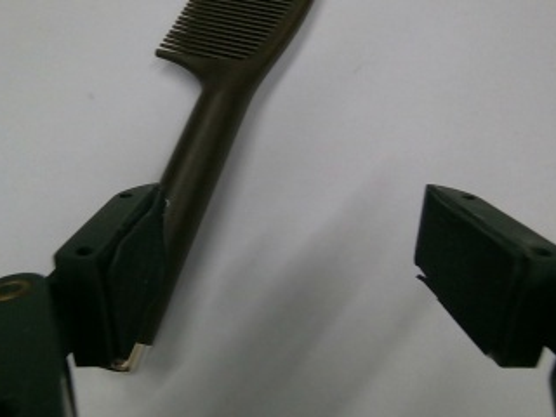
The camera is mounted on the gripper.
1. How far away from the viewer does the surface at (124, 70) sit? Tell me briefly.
That's 15.5cm.
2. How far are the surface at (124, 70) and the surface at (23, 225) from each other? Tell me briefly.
Estimated: 7.3cm.
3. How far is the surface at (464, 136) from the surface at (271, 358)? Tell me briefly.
roughly 11.2cm
